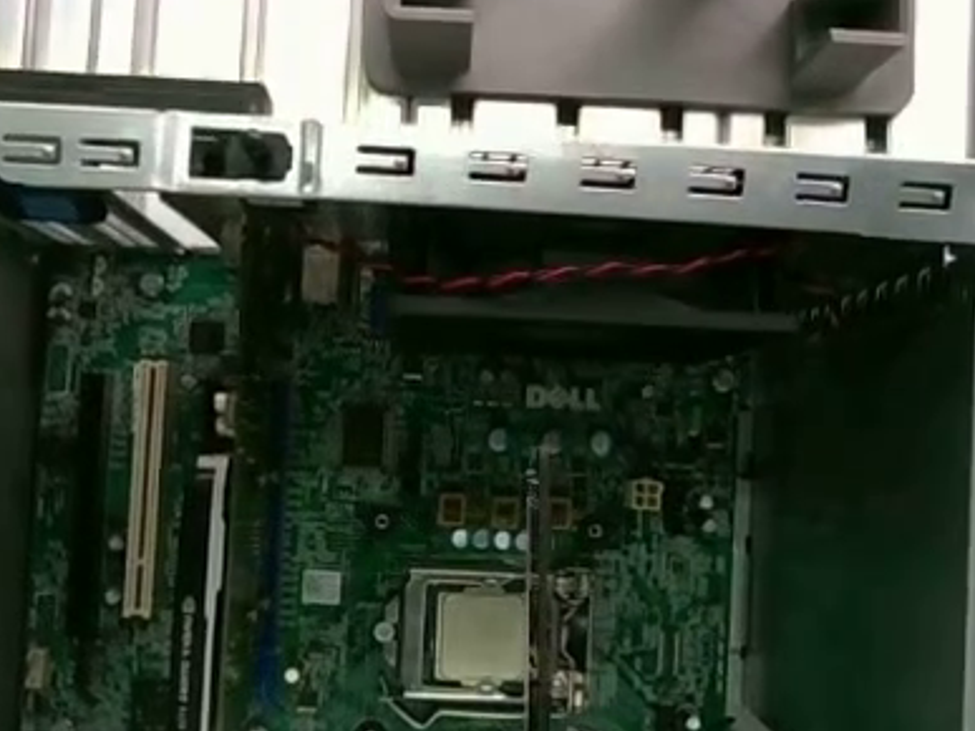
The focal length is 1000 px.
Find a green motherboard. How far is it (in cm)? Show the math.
Pixel: (348, 475)
Edges: (31, 603), (725, 647)
Size in pixels = √((725 - 31)² + (647 - 603)²) = 695 px
True size ≈ 24.2 cm
Distance = focal length · true size / size in pixels = 1000 · 24.2 / 695 = 34.8 cm
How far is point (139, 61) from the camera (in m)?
0.363
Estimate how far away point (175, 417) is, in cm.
33.7
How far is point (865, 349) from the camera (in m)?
0.275
